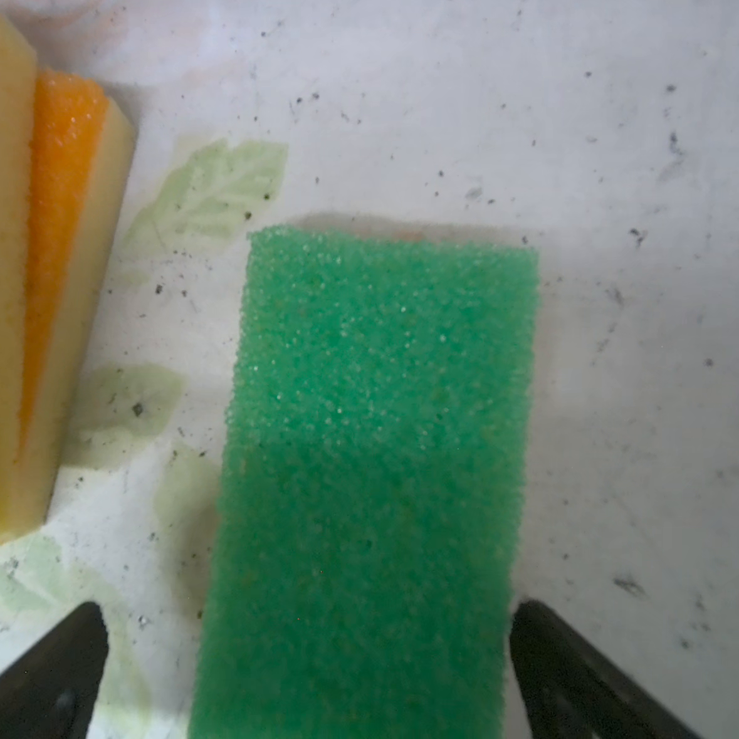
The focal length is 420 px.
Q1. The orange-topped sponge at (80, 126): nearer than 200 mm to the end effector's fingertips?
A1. Yep.

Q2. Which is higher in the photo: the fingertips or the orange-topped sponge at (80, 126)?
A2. The orange-topped sponge at (80, 126).

